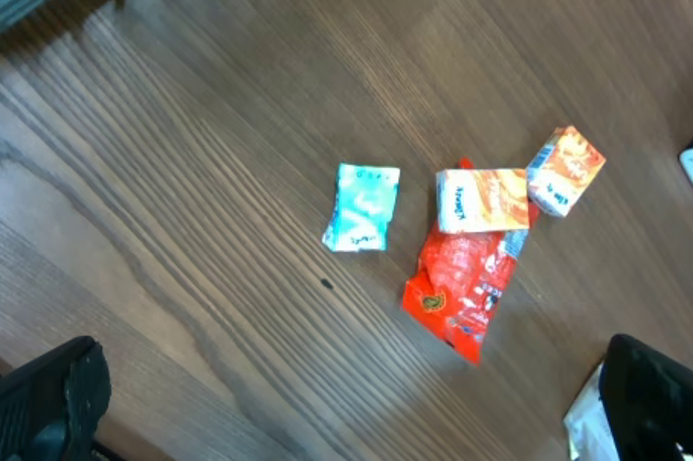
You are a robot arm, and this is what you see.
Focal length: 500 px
Input: Stitching this image onto the left end of a panorama, would the red pouch sit nearer the stitch line than the far edge? Answer in JSON.
Output: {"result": "yes"}
Input: Would a person facing the camera need to reach to their left to get the red pouch? Answer in JSON.
Output: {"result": "yes"}
